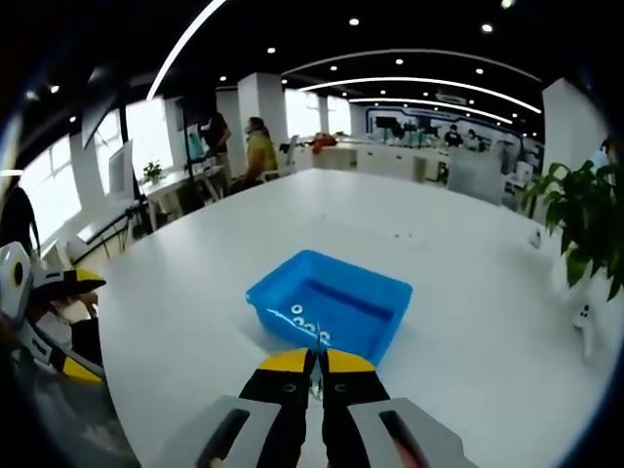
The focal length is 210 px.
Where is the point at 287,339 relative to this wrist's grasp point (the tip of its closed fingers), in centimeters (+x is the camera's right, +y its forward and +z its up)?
(-3.7, 10.6, -4.8)

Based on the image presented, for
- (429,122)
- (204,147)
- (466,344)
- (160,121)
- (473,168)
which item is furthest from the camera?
(429,122)

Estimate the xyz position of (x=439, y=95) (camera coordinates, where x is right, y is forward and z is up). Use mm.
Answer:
(3088, 3327, 3815)

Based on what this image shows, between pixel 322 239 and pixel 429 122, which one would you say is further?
pixel 429 122

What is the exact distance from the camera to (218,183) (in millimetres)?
2224

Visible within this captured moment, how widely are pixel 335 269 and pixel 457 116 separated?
5933 mm

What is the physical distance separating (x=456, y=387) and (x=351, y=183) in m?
0.786

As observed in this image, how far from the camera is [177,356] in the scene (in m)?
0.202

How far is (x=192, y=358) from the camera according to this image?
0.667ft

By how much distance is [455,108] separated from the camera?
11.804ft

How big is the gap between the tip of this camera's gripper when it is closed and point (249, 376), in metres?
0.129

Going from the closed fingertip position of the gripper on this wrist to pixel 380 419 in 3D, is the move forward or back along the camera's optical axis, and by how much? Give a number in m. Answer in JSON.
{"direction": "back", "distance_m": 0.081}

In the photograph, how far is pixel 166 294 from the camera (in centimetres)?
30.3

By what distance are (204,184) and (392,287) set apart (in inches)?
100.27

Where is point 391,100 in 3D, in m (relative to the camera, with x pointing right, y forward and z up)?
(2.235, 4.565, 4.308)

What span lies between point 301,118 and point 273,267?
5.827m

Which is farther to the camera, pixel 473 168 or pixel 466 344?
pixel 473 168

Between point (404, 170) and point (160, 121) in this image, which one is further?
point (160, 121)

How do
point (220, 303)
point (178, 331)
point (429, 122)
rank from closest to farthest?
1. point (178, 331)
2. point (220, 303)
3. point (429, 122)

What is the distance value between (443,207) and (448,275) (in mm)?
380

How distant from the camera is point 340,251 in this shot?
39.5 centimetres

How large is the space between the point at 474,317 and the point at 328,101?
6602mm

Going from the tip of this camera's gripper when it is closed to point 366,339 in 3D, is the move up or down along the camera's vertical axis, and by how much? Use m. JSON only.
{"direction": "down", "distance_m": 0.047}

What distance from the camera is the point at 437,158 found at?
2.083m

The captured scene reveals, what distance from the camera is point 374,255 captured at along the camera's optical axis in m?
0.374

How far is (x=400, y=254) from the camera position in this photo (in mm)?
371

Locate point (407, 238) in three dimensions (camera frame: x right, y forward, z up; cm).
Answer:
(20.2, 42.0, 2.3)
